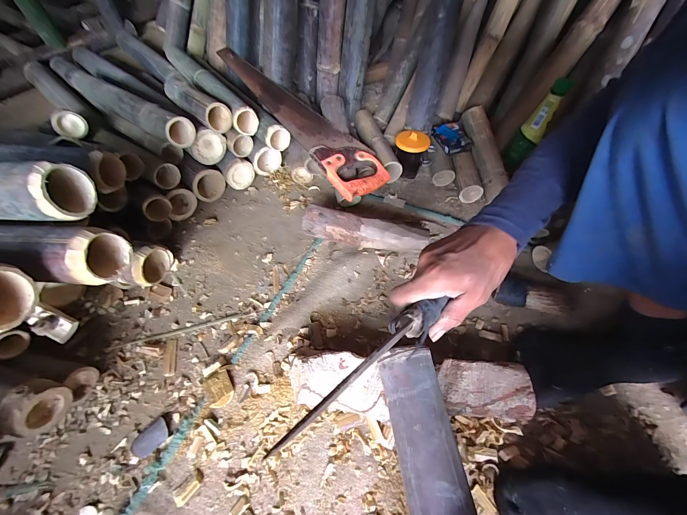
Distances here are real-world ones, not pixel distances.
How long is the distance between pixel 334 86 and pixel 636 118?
0.740 metres

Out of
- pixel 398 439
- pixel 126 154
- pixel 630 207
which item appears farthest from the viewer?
pixel 126 154

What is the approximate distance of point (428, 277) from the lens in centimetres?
29.3

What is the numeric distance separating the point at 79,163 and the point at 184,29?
2.938 ft

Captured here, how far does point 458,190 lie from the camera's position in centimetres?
67.0

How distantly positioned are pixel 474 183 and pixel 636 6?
0.444 meters

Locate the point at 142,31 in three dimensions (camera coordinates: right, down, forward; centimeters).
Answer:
(-80.8, -91.0, 116.5)

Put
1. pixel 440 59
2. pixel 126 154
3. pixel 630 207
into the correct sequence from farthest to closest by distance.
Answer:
pixel 440 59, pixel 126 154, pixel 630 207

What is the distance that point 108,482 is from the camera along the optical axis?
39.4cm

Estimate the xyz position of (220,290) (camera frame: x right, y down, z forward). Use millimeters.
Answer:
(-237, 64, 560)

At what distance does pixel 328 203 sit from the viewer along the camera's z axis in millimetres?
672

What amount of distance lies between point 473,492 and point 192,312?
20.38 inches

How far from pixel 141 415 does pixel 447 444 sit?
0.437 meters

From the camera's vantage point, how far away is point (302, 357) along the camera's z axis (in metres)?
0.424

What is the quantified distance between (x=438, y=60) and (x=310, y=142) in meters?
0.337

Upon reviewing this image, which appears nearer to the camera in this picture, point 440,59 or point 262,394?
point 262,394

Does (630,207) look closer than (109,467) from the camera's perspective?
Yes

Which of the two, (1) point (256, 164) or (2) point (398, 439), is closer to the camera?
(2) point (398, 439)

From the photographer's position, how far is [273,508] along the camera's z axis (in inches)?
14.74

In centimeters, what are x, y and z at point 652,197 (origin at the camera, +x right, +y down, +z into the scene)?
(26.0, -5.1, 24.5)

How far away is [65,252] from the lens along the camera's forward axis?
0.309m

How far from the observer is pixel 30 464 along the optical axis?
407 millimetres

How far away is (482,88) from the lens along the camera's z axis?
2.651 feet
